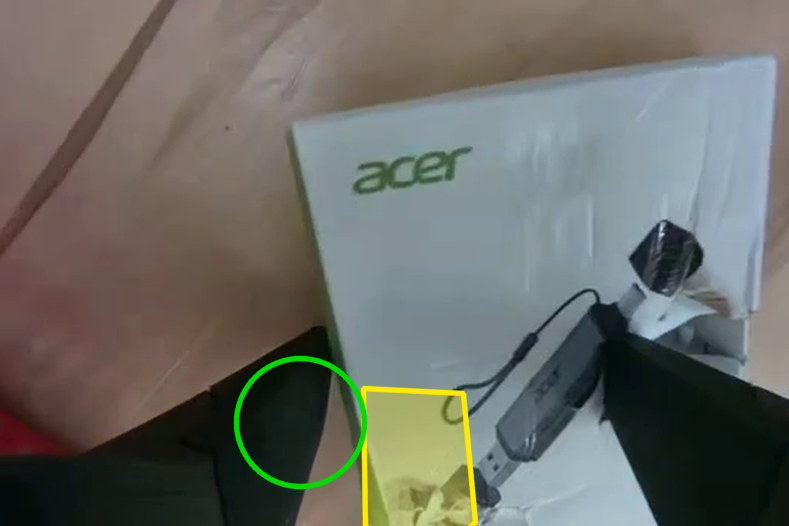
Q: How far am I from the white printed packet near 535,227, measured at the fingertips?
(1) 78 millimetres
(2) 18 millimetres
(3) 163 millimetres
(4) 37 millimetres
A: 4
